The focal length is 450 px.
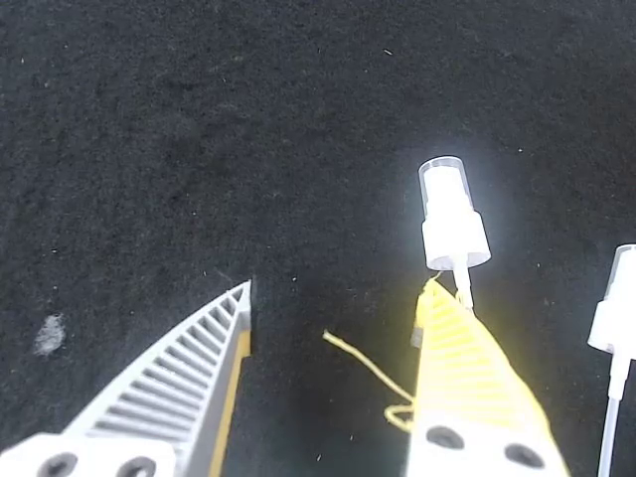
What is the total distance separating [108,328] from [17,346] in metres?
0.029

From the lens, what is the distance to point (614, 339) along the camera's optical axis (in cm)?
16.8

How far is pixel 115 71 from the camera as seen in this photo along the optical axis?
0.617 ft

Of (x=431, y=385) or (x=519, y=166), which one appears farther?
(x=519, y=166)

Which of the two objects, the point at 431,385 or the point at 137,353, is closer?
the point at 431,385

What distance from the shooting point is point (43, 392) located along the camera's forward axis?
0.146 metres

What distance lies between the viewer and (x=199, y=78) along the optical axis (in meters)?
0.192

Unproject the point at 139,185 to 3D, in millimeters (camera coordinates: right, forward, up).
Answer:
(-64, 173, 17)

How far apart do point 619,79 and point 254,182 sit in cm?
18.8

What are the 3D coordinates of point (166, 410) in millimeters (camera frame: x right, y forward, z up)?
(-25, 80, -32)

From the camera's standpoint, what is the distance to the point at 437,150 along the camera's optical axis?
0.196m

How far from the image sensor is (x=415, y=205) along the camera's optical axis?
0.185 m

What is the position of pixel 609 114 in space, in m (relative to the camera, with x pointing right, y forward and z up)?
(0.143, 0.214, 0.055)

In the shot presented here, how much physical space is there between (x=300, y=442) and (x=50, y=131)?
0.486 feet

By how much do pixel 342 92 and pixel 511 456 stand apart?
159 mm

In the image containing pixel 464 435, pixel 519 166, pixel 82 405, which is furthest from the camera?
pixel 519 166

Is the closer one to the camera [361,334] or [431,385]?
[431,385]

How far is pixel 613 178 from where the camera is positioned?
0.663 feet

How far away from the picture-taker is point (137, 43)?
19.4cm

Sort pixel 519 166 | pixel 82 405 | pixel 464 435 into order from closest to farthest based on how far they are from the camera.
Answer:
pixel 464 435 → pixel 82 405 → pixel 519 166

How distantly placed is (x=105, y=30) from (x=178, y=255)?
106mm

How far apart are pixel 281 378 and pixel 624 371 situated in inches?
4.96

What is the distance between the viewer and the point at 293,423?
5.99 inches
